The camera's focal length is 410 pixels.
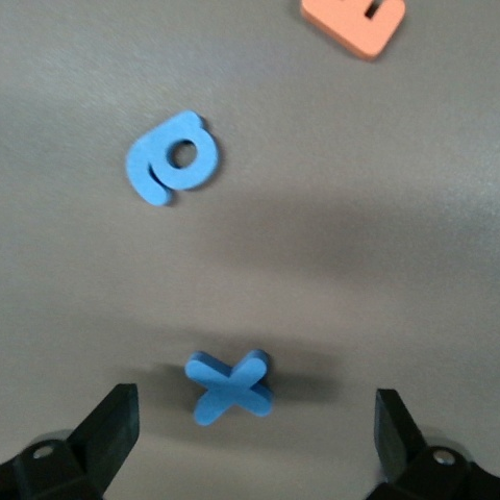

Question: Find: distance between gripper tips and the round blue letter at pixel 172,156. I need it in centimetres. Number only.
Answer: 10.4

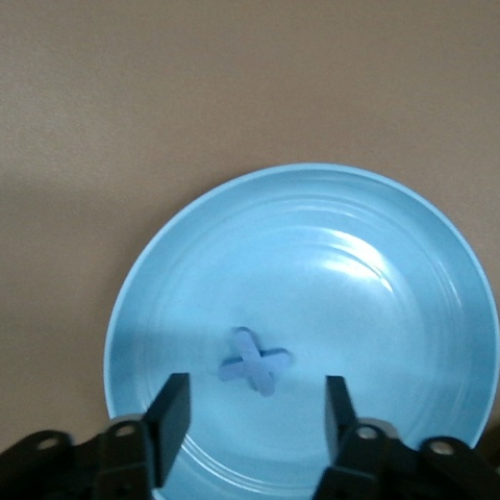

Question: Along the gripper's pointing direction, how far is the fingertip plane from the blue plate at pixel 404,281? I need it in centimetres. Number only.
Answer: 5.8

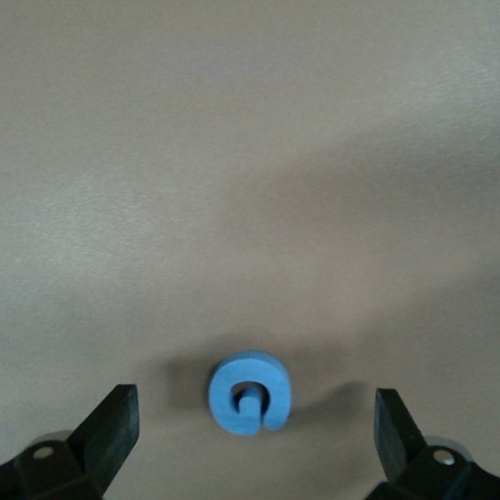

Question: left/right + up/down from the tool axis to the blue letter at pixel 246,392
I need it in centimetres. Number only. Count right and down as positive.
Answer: [-0.4, -0.9]

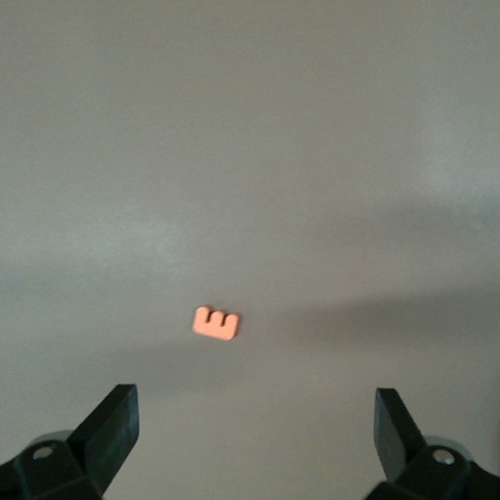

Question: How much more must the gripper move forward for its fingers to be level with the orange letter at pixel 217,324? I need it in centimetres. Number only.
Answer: 14.4

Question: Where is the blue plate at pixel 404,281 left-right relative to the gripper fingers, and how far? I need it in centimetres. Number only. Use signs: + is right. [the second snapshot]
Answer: 7.6

